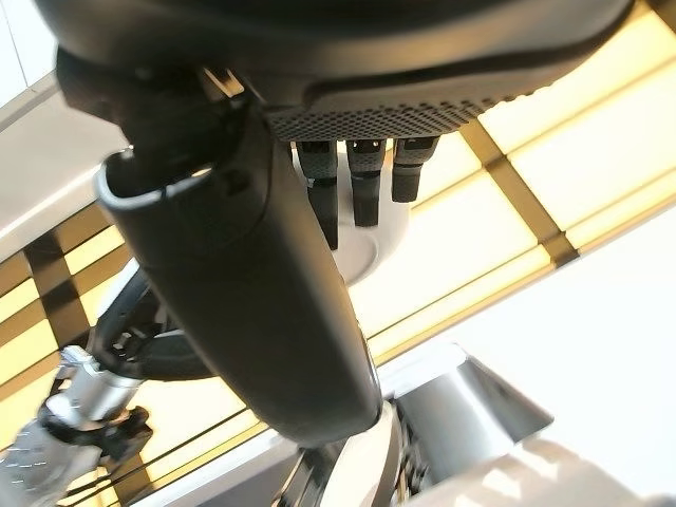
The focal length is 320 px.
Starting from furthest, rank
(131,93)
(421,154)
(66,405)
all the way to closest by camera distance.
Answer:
(66,405), (421,154), (131,93)

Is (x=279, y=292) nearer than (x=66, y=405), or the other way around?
(x=279, y=292)

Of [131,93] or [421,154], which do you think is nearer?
[131,93]

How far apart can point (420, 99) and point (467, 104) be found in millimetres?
12

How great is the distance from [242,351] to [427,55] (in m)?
0.064

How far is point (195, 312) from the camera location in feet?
0.210

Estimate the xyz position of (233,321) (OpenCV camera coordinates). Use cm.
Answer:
(-2.1, 1.2, 6.5)

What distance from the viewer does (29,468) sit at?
0.991ft

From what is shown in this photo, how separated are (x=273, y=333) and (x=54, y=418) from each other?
372mm

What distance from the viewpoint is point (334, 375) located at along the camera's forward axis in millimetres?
81

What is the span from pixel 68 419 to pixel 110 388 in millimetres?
64

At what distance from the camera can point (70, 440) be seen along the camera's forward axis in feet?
1.013

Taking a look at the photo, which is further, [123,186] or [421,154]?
[421,154]

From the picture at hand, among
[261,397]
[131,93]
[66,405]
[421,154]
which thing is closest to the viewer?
[131,93]

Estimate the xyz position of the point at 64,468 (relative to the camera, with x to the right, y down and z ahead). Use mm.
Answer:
(-266, 199, 311)

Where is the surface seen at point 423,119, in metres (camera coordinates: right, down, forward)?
(0.020, -0.033, 0.074)

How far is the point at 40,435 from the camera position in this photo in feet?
0.998

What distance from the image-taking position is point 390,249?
222mm

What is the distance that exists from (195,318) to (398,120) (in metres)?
0.062

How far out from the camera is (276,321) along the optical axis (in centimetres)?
6.7

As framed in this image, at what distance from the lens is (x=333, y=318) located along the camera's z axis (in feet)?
0.241

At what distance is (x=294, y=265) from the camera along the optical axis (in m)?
0.063

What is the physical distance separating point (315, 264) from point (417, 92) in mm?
38
